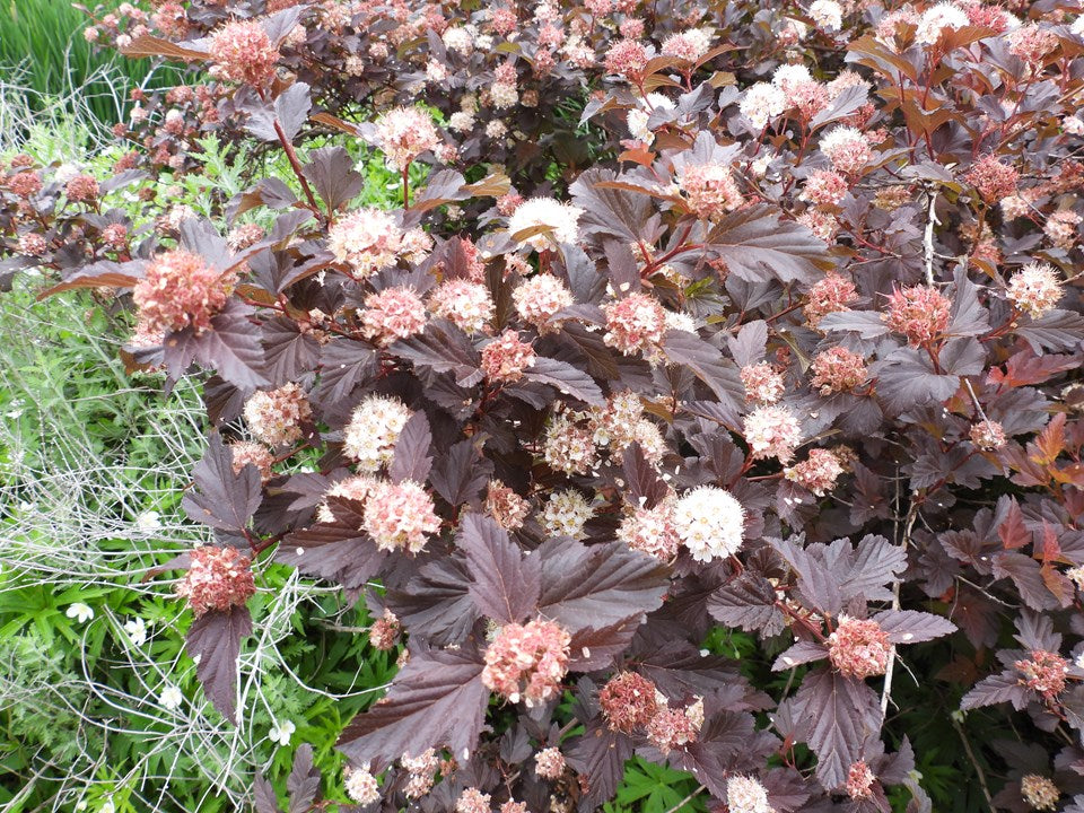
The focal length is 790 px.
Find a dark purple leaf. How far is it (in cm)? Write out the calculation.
Location: (424, 710)
Endpoints: (347, 755), (481, 675)
Span in the image = sqrt((481 - 347)**2 + (755 - 675)**2) = 156 px
Real span ~ 7.0 cm
Depth = focal length * real span / span in the image = 790 * 7.0 / 156 = 35.4 cm
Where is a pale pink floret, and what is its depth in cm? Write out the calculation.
Location: (181, 293)
Endpoints: (136, 303), (236, 279)
Span in the image = sqrt((236 - 136)**2 + (303 - 279)**2) = 103 px
Real span ~ 5.0 cm
Depth = focal length * real span / span in the image = 790 * 5.0 / 103 = 38.3 cm
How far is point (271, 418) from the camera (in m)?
0.518
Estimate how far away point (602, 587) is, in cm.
38.9
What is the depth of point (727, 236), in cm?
45.1
